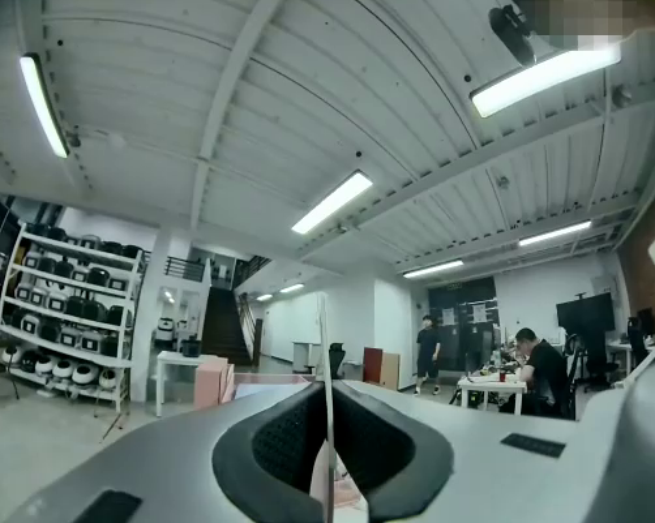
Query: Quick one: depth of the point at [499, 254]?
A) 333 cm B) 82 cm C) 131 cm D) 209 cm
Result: A)
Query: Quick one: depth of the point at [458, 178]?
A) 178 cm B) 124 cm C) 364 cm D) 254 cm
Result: A)
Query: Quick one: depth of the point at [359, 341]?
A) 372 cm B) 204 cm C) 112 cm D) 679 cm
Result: A)
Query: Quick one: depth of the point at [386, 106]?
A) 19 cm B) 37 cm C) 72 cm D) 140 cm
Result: D)
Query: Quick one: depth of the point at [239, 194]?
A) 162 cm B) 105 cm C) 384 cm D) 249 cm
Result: D)
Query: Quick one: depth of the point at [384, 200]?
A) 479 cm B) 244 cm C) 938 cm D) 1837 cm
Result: B)
